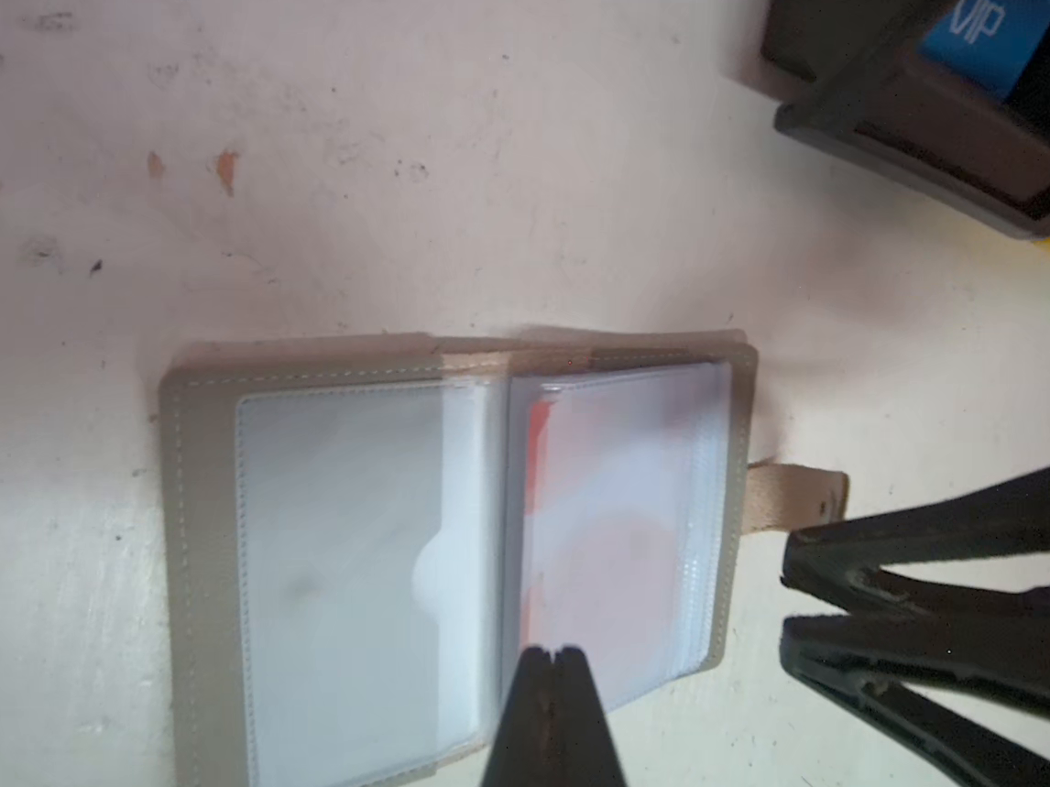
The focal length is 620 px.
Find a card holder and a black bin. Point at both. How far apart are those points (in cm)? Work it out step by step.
Card holder: pixel (330, 588), depth ~ 14.4 cm
Black bin: pixel (928, 130), depth ~ 15.9 cm
Gap in the image plane ~ 18.2 cm
Depth gap = 15.9 - 14.4 = 1.5 cm
Straight-line distance = sqrt(gap in the image plane**2 + depth gap**2) = sqrt(18.2**2 + 1.5**2) = 18.3 cm
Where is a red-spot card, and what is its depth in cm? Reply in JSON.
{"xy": [614, 559], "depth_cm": 17.4}
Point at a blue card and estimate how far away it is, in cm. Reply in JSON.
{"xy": [989, 25], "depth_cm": 19.0}
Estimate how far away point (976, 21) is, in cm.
18.8
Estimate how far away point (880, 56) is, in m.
0.134
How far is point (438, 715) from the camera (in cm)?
16.0
